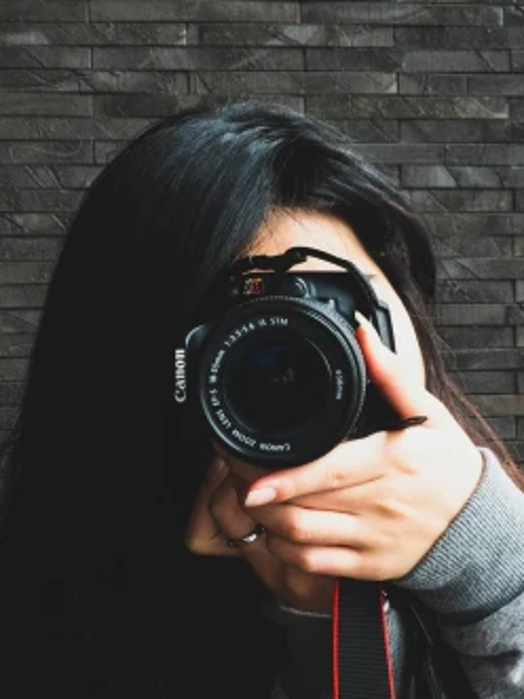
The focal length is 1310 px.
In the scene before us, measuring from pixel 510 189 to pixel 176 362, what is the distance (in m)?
0.90

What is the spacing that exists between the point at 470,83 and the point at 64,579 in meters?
0.90

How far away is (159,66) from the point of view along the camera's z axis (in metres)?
1.42

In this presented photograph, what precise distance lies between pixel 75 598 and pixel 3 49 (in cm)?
87

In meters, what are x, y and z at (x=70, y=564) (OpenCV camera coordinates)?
(-0.10, 0.11, 0.69)

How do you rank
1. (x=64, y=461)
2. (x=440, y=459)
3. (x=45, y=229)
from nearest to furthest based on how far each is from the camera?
(x=440, y=459) → (x=64, y=461) → (x=45, y=229)

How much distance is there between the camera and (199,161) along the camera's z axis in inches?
26.2

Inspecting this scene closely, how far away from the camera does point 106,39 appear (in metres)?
1.42

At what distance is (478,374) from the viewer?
143cm

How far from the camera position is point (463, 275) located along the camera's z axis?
1.43m

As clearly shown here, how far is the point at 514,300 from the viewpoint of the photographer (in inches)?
56.2

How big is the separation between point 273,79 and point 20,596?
0.84 m

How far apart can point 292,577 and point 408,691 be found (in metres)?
0.08

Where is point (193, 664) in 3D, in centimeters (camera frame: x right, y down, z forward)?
(-4, 17, 70)

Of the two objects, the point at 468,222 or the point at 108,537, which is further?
the point at 468,222

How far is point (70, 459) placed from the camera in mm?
680

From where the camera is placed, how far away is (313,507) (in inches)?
22.4

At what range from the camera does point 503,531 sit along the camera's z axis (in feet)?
1.84

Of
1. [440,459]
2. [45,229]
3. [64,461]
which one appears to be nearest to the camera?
[440,459]

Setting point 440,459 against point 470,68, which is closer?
point 440,459

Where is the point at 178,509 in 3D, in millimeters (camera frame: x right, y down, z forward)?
(-43, 83, 681)

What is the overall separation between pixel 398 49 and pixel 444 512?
95 cm
